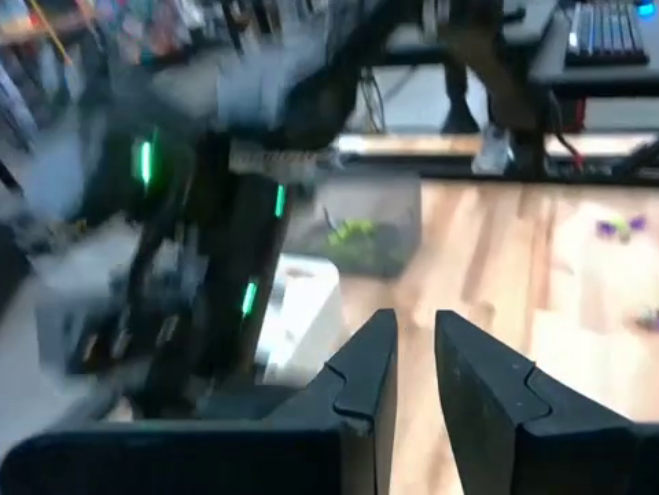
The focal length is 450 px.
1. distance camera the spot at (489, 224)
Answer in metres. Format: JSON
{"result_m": 0.615}
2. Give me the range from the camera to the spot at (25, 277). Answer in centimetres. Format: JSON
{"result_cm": 257.6}
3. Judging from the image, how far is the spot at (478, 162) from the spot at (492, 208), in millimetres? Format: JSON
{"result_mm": 106}
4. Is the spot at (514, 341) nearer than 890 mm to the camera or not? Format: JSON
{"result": true}
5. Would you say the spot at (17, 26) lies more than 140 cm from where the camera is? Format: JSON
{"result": true}
